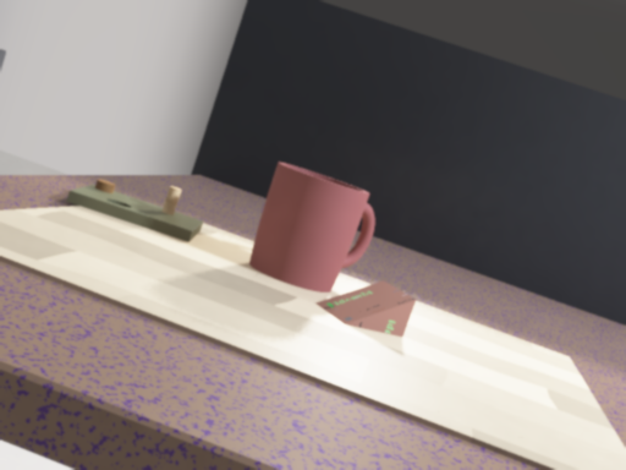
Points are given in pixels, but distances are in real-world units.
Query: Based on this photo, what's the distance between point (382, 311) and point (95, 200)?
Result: roughly 24 cm
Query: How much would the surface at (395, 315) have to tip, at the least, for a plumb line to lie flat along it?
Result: roughly 1°
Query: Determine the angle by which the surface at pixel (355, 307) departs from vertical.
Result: roughly 60°
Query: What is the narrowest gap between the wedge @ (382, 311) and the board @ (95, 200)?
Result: roughly 12 cm
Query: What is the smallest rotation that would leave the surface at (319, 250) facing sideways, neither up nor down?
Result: roughly 3°
